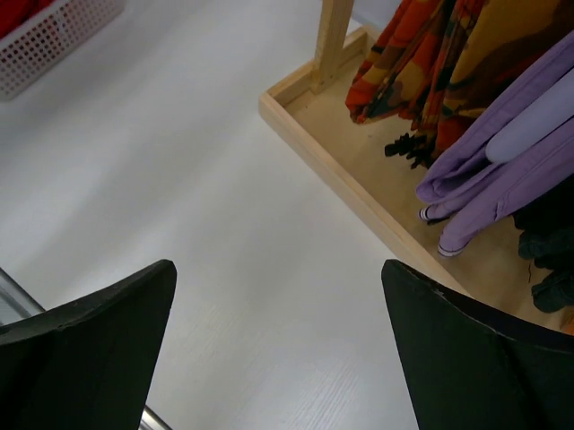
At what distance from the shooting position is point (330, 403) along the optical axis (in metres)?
0.450

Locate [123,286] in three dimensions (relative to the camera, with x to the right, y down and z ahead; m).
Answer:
(-0.050, 0.021, 0.108)

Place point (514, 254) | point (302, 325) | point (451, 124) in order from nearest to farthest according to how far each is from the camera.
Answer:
point (451, 124) → point (302, 325) → point (514, 254)

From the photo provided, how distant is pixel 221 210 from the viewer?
0.527 m

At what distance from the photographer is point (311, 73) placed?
55.8 centimetres

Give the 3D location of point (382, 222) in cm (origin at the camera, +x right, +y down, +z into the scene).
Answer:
(13.1, 0.6, 48.4)

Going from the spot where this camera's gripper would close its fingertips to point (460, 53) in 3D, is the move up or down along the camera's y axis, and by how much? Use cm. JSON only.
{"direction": "up", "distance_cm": 13.9}

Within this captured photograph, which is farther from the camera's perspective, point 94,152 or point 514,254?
point 94,152

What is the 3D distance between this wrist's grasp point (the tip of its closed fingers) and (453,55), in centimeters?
21.6

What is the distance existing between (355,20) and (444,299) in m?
0.697

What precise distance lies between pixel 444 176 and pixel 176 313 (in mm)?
375

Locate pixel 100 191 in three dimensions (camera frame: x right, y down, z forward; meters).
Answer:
(-0.284, -0.041, 0.531)

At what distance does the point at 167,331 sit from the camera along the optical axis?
0.470 meters

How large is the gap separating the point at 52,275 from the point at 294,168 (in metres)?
0.382

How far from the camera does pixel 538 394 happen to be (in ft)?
0.197

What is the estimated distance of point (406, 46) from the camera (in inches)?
11.28

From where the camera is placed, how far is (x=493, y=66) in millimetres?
261

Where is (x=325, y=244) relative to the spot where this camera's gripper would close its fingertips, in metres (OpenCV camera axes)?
(0.060, 0.018, 0.367)

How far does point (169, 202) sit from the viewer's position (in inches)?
20.82

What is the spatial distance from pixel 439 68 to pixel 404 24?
4.4cm

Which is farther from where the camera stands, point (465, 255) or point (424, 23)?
point (465, 255)

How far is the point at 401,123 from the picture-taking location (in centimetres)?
58.1

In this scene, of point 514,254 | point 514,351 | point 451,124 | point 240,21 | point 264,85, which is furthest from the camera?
point 240,21

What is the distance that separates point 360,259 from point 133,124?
1.374ft

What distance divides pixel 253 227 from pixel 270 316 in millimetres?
130

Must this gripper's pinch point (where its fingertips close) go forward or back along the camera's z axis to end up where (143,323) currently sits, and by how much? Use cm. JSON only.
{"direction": "back", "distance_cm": 3.5}

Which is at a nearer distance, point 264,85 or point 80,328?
point 80,328
